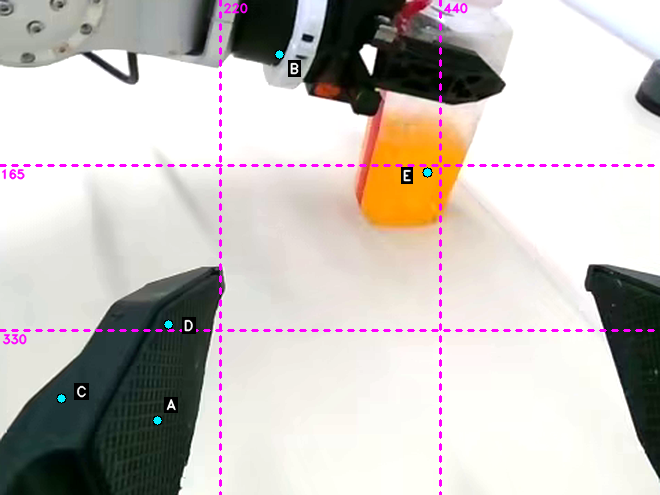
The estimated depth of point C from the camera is 0.06 m.
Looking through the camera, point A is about 0.07 m away.
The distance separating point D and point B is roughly 0.20 m.
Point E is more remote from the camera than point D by 0.23 m.
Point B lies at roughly 0.25 m from the camera.
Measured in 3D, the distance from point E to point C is 0.26 m.
